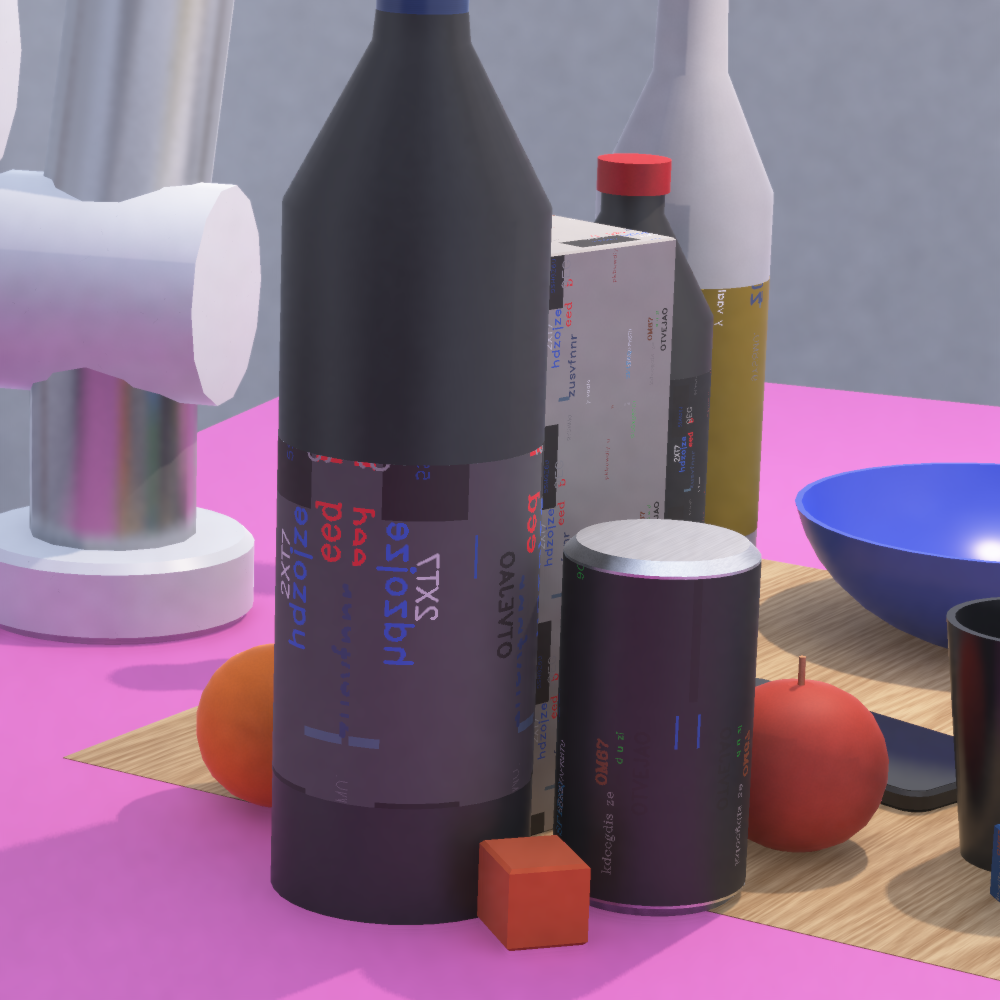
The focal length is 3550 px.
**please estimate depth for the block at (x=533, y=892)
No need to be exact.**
Around 1.1m

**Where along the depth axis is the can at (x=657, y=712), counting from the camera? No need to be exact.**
Around 1.2m

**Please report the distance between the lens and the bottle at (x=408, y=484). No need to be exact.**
Around 1.1m

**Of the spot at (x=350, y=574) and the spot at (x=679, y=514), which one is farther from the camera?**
The spot at (x=679, y=514)

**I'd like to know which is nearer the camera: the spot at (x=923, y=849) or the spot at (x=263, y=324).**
The spot at (x=923, y=849)

